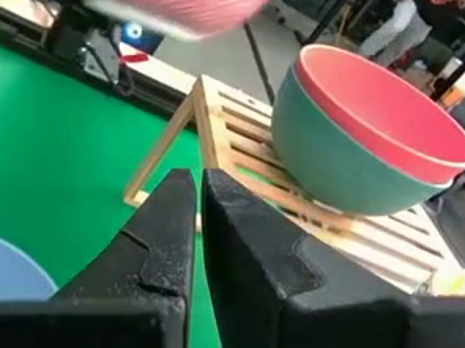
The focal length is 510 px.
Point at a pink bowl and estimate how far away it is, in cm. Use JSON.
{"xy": [375, 106], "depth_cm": 45.9}
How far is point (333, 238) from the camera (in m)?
0.374
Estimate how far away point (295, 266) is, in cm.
6.6
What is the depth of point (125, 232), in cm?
7.6
